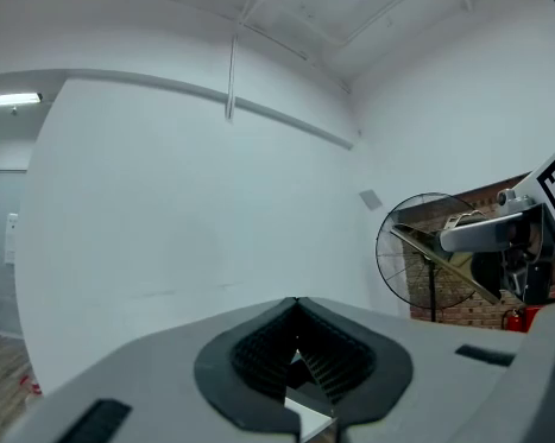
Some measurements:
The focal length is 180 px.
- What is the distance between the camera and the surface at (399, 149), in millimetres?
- About 1358 millimetres.
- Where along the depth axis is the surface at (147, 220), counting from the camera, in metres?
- About 0.702 metres.
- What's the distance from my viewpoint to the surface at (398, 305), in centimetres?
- About 132.3 centimetres.
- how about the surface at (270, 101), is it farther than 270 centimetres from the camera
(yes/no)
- No.
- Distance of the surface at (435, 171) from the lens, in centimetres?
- About 111.7 centimetres.
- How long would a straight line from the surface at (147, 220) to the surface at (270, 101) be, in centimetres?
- About 106.5 centimetres.
